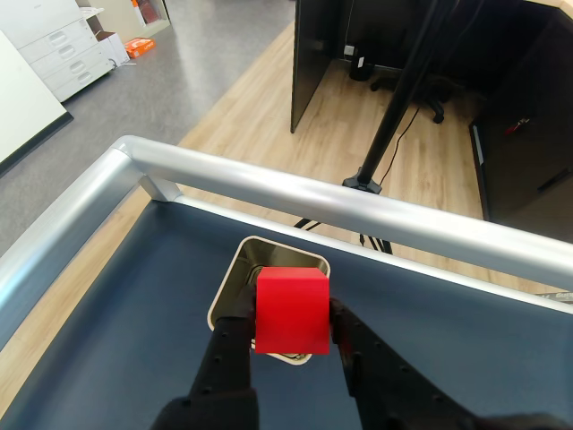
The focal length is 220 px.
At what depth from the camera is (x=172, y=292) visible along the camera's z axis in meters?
0.23

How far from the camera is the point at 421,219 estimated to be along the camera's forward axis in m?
0.17

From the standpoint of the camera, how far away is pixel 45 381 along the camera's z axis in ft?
0.65

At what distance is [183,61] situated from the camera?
1.86 metres

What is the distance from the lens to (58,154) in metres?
1.41

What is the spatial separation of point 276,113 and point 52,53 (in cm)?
162.4

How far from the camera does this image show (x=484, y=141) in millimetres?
1327

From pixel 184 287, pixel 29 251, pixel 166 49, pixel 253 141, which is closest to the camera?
pixel 29 251

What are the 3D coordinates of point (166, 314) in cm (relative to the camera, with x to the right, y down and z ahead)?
(-11.4, 10.0, 22.1)

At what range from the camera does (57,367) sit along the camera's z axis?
0.669ft

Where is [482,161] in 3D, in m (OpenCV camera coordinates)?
(1.194, -0.316, 1.292)

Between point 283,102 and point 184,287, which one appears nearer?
point 184,287

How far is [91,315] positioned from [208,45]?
2.48 m

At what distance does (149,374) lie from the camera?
7.94 inches

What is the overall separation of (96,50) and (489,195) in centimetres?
290.1

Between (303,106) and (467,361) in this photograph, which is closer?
(467,361)

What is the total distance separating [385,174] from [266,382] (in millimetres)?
1330
